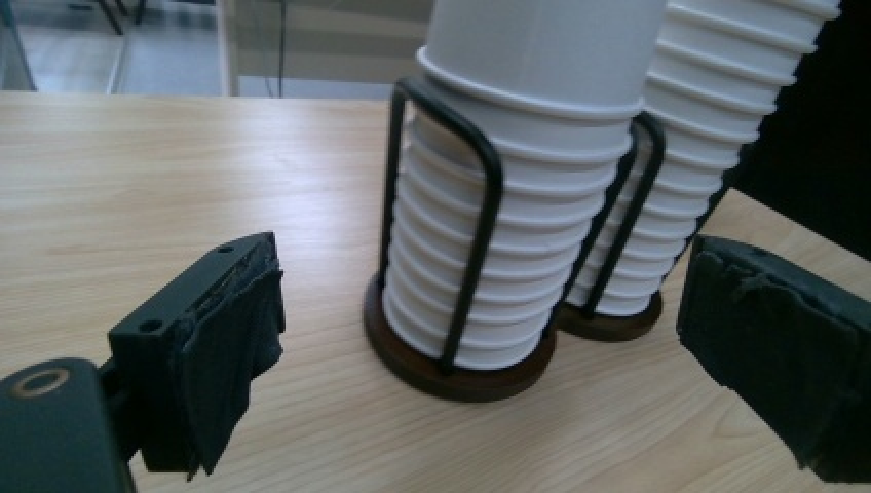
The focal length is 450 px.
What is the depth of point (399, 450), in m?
0.186
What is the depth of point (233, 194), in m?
0.318
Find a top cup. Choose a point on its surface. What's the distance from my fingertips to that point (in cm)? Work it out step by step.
Where the fingertips would meet: at (473, 276), depth ~ 11.4 cm
Top cup: at (549, 56), depth ~ 13.3 cm
Forward = object depth - fingertip depth = 13.3 - 11.4 = 1.9 cm
Right of the fingertips ~ 2.5 cm
Down from the fingertips ~ -6.5 cm
Total distance = sqrt(forward**2 + right**2 + down**2) = sqrt(1.9**2 + 2.5**2 + (-6.5)**2) = 7.2 cm
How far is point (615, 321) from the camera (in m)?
0.264
